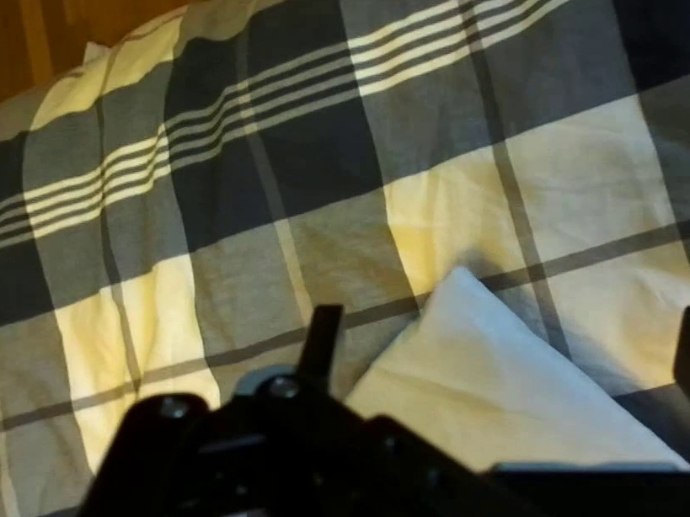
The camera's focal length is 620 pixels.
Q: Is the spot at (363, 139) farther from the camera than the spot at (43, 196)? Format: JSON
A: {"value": false}
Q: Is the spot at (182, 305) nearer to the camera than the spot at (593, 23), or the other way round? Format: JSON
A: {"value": "spot at (593, 23)"}
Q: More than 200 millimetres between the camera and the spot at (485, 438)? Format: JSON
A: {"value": true}
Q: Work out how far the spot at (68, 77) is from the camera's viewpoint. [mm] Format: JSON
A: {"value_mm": 554}
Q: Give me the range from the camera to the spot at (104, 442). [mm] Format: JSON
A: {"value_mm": 494}
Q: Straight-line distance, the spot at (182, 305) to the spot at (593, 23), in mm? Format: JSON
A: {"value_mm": 318}
